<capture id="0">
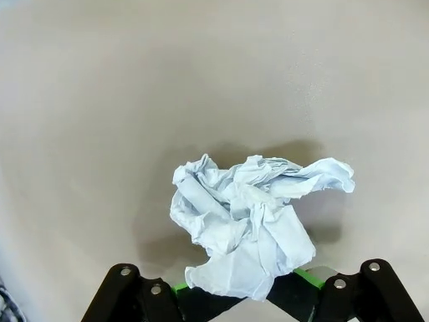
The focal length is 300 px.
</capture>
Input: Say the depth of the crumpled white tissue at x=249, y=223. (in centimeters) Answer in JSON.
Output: {"result_cm": 11}
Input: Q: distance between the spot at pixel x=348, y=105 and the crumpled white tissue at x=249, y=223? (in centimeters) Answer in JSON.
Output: {"result_cm": 6}
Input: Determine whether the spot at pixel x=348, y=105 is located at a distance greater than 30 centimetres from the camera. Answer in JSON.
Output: {"result": false}
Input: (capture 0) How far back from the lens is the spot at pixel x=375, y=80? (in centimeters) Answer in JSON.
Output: {"result_cm": 11}
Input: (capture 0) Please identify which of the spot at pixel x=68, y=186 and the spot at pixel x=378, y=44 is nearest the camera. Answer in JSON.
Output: {"result": "spot at pixel x=378, y=44"}
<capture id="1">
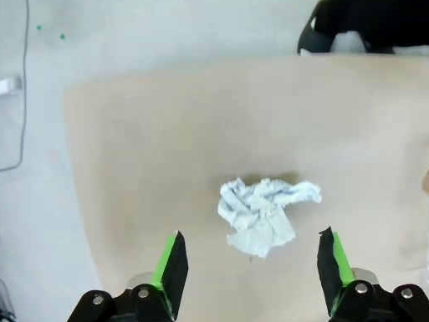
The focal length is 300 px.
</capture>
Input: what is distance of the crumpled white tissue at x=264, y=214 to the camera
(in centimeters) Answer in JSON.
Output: {"result_cm": 19}
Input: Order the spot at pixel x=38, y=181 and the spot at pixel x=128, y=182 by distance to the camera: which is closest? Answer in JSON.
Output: {"result": "spot at pixel x=128, y=182"}
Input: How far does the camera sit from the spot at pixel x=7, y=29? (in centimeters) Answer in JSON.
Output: {"result_cm": 102}
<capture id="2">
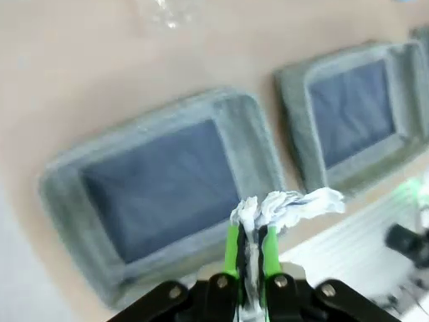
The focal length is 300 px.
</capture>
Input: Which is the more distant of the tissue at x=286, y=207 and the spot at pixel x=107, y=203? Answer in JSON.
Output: {"result": "spot at pixel x=107, y=203"}
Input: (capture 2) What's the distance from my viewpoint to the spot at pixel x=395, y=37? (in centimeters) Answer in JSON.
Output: {"result_cm": 50}
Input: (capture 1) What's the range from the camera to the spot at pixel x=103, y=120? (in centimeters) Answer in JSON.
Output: {"result_cm": 21}
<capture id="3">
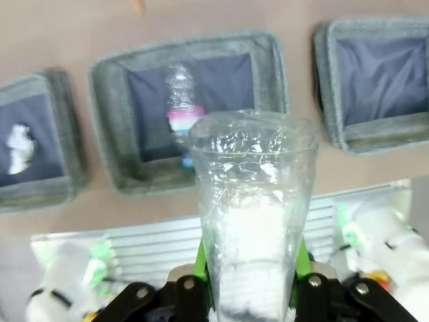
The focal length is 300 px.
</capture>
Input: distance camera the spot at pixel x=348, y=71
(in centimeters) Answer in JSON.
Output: {"result_cm": 48}
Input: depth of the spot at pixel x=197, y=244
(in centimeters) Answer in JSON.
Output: {"result_cm": 74}
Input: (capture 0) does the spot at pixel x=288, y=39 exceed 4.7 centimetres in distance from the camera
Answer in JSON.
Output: {"result": true}
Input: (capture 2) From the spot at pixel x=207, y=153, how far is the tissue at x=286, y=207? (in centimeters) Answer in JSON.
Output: {"result_cm": 30}
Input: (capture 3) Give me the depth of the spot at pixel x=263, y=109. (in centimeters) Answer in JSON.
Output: {"result_cm": 50}
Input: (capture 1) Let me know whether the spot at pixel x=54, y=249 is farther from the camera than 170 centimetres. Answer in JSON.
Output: {"result": false}
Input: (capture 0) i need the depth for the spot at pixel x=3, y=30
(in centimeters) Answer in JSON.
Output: {"result_cm": 10}
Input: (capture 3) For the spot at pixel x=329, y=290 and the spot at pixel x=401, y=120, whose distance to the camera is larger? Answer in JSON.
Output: {"result": "spot at pixel x=401, y=120"}
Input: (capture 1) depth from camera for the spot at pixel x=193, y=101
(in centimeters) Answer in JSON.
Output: {"result_cm": 20}
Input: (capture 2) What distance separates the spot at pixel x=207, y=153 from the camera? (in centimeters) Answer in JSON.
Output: {"result_cm": 44}
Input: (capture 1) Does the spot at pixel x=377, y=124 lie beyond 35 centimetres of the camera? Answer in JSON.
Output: {"result": false}
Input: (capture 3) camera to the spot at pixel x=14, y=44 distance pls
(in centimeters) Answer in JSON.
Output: {"result_cm": 46}
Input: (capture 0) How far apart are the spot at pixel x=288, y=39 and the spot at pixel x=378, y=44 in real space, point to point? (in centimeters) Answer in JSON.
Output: {"result_cm": 4}
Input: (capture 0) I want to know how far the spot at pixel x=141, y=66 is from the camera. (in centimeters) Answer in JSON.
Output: {"result_cm": 11}
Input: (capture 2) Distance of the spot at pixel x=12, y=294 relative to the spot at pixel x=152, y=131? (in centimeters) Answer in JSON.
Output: {"result_cm": 143}
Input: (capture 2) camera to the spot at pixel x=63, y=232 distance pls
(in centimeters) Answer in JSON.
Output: {"result_cm": 33}
